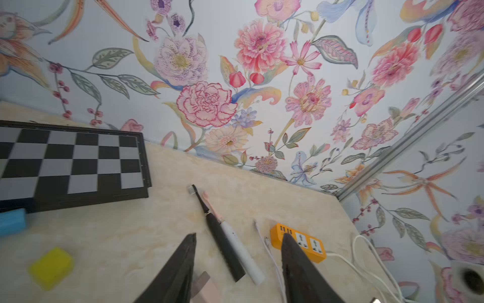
sideways alignment to the chessboard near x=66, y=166: left: 11.8 in
the chessboard along-axis offset from the jaw tips: 7.3 in
